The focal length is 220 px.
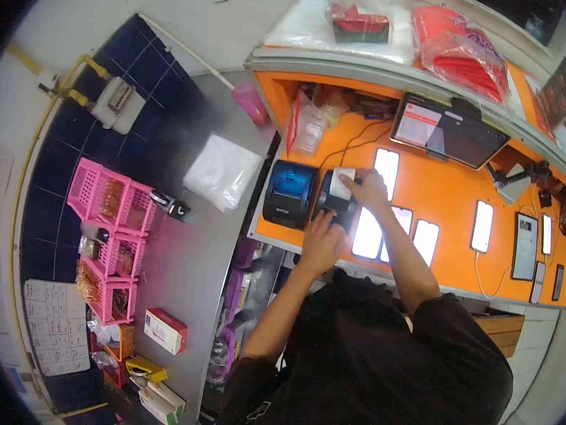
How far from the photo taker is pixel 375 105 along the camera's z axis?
2.091ft

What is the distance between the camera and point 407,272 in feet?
1.163

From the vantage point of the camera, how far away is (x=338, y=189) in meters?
0.545

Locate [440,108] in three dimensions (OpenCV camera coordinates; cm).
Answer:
(28.9, -19.5, 29.1)

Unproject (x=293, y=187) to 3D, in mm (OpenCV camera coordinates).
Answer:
(26, -67, 576)

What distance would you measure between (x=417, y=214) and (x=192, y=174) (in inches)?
29.82

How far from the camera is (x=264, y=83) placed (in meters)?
0.441

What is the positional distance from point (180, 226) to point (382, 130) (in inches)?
30.73

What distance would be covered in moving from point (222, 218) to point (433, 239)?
2.149 ft

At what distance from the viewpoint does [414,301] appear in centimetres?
33.3

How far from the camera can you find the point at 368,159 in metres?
0.644

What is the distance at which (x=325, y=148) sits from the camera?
0.668 m

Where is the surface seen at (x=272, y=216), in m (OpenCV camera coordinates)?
(-0.028, 0.012, 0.609)

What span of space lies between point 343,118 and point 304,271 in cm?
51.3

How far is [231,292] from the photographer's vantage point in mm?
1098

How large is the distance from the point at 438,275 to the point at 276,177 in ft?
1.832

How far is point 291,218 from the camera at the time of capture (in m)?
0.596

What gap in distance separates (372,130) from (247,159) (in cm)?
42.6
